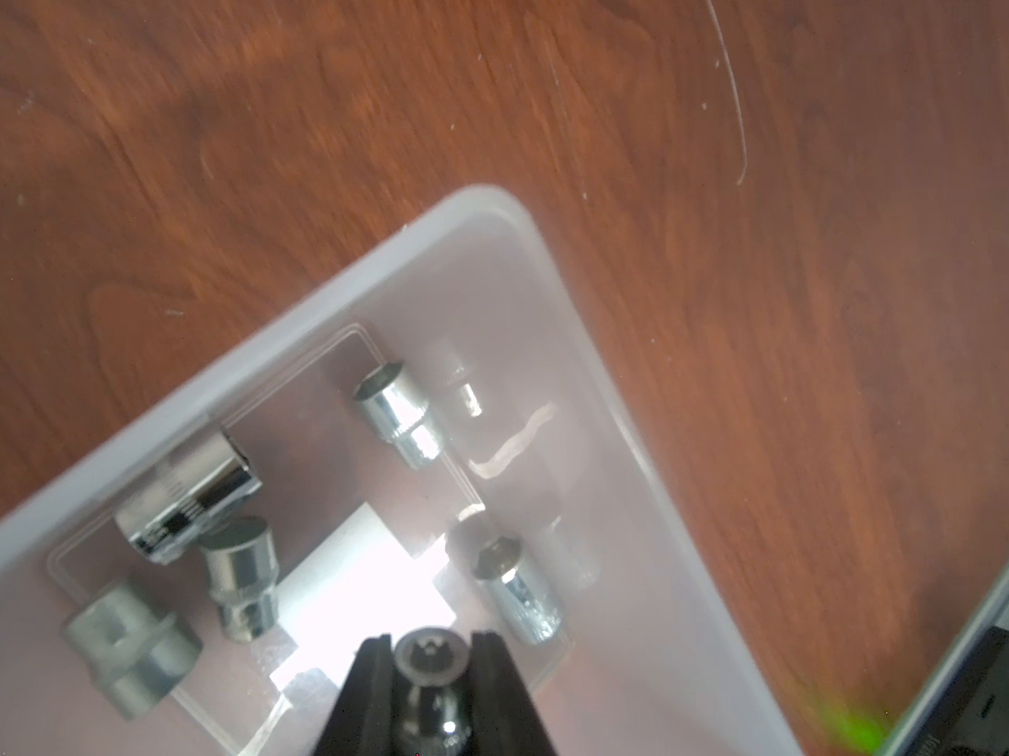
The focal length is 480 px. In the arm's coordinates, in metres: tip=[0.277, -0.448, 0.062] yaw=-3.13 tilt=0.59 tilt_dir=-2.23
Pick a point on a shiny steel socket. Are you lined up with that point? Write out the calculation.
Shiny steel socket: pixel (394, 406)
Spot straight below the gripper: (377, 567)
Error right in the picture ≈ 0.001 m
Error up in the picture ≈ 0.043 m
Picture right, in the arm's axes = (cos(yaw), sin(yaw)) = (cos(-3.13), sin(-3.13)) = (-1.000, -0.012)
Picture up, in the arm's axes = (-sin(yaw), cos(yaw)) = (0.012, -1.000)
Move = error right × picture right + error up × picture up = 0.001 × (-1.000, -0.012) + 0.043 × (0.012, -1.000) = (0.000, -0.043) m
Target = tip + move = (0.277, -0.448) + (0.000, -0.043) = (0.277, -0.491) m
Length of the move = √(0.000² + (-0.043)²) = 0.043 m
Lined up (within 0.02 m)? 0.043 ≥ 0.02, so no
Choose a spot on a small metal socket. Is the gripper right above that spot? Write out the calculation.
Small metal socket: pixel (138, 646)
Spot straight below the gripper: (377, 567)
Error right in the picture ≈ -0.056 m
Error up in the picture ≈ -0.002 m
Picture right, in the arm's axes = (cos(yaw), sin(yaw)) = (cos(-3.13), sin(-3.13)) = (-1.000, -0.012)
Picture up, in the arm's axes = (-sin(yaw), cos(yaw)) = (0.012, -1.000)
Move = error right × picture right + error up × picture up = -0.056 × (-1.000, -0.012) + (-0.002) × (0.012, -1.000) = (0.056, 0.003) m
Target = tip + move = (0.277, -0.448) + (0.056, 0.003) = (0.333, -0.445) m
Length of the move = √(0.056² + 0.003²) = 0.056 m
Lined up (within 0.02 m)? 0.056 ≥ 0.02, so no
